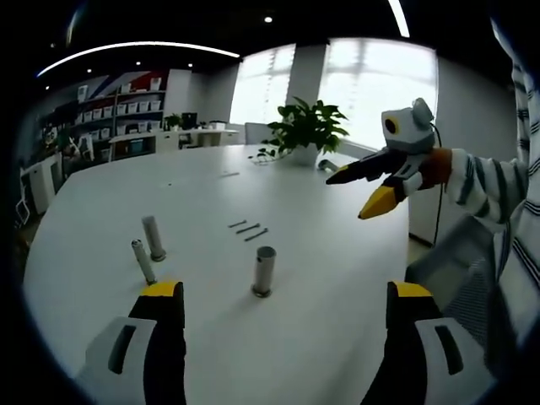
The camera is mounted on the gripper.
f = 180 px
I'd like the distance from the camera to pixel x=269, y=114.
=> 316 cm, roughly.
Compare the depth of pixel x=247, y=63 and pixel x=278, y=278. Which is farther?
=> Pixel x=247, y=63 is the farther one.
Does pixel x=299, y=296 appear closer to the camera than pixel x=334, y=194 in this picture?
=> Yes.
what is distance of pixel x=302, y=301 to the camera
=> Looks like 20 cm.
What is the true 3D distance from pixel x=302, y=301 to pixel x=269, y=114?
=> About 354 cm apart.
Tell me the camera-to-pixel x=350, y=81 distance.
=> I'd estimate 201 cm.
